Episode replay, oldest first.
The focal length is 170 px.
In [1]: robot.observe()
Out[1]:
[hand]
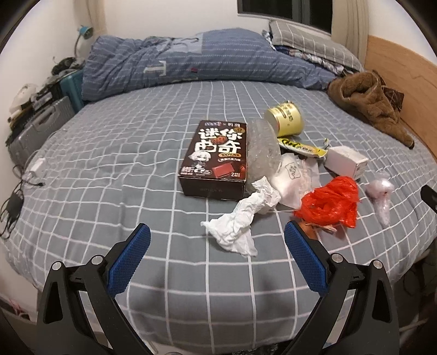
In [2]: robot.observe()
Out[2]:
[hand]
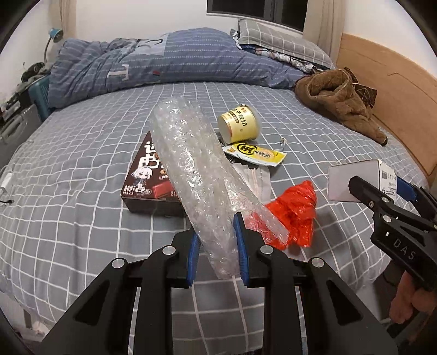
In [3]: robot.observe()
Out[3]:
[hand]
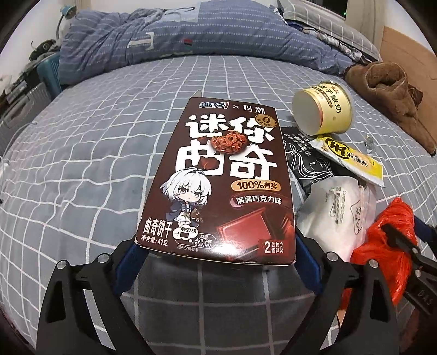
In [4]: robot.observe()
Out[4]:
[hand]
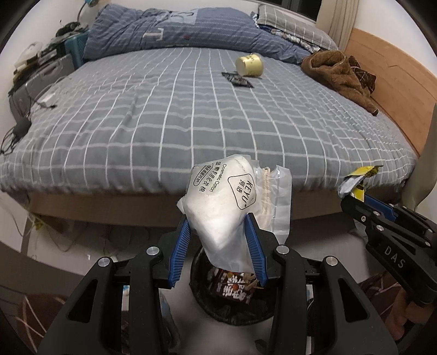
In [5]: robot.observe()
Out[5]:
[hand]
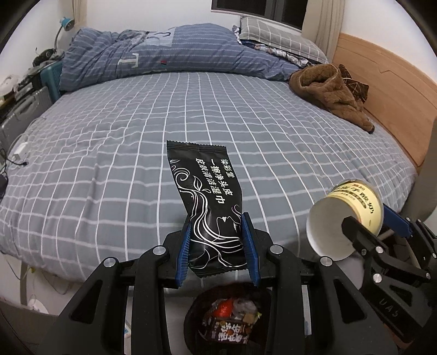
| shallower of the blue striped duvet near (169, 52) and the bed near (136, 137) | The bed. |
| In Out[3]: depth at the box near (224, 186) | 10.1 cm. |
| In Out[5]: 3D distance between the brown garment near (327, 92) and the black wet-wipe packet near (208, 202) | 79.0 cm. |
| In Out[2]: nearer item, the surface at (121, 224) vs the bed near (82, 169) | The surface at (121, 224). |
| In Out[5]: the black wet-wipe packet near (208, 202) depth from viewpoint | 11.0 cm. |
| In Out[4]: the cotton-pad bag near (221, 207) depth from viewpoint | 10.6 cm. |
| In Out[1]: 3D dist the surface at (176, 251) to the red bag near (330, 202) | 19.0 cm. |
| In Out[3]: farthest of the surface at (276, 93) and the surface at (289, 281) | The surface at (276, 93). |
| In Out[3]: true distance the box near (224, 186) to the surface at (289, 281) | 9.0 cm. |
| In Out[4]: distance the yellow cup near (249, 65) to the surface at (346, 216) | 96.1 cm. |
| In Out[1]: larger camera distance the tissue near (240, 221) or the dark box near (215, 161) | The dark box. |
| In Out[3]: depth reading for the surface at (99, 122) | 23.9 cm. |
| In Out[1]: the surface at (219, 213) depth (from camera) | 23.1 cm. |
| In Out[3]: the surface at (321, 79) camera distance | 45.5 cm. |
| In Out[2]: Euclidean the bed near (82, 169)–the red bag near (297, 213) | 39.9 cm. |
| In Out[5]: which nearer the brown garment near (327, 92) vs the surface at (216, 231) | The surface at (216, 231). |
